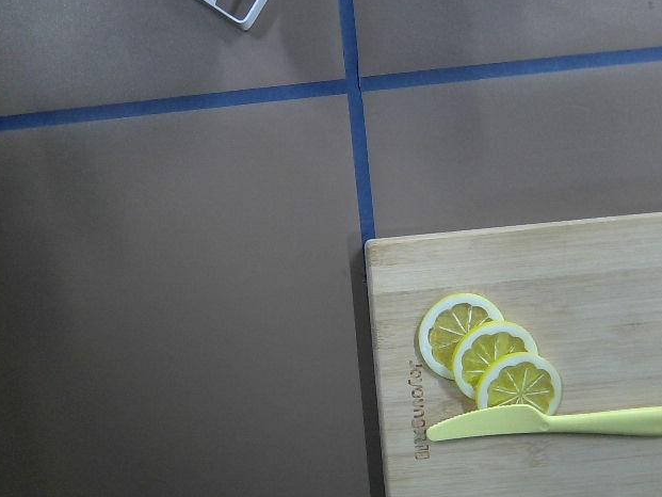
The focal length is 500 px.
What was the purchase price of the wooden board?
The price of the board cannot be determined from the photo.

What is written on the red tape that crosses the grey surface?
The tape crossing the grey surface is blue rather than red, and no writing is visible on it.

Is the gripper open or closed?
Cannot tell; no gripper is clearly visible.

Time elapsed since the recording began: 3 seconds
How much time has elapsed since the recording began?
3 seconds

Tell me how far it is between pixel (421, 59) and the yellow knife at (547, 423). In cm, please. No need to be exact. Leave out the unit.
27

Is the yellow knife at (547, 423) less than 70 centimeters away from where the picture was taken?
Yep.

